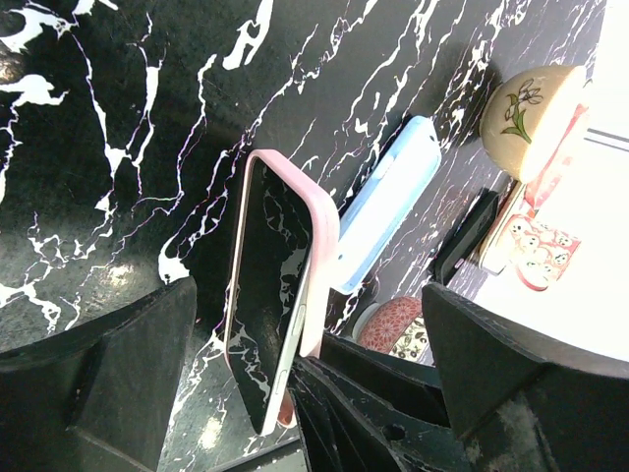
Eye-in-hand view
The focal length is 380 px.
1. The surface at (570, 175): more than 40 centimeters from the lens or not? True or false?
true
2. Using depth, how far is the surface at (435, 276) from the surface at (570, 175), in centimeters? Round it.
Looks like 56 centimeters.
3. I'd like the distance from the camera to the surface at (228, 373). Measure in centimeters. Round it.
Approximately 28 centimeters.
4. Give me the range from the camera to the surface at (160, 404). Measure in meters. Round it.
The camera is 0.11 meters from the surface at (160, 404).
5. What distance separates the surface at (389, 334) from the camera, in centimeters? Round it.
About 36 centimeters.
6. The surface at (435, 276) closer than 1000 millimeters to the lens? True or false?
true
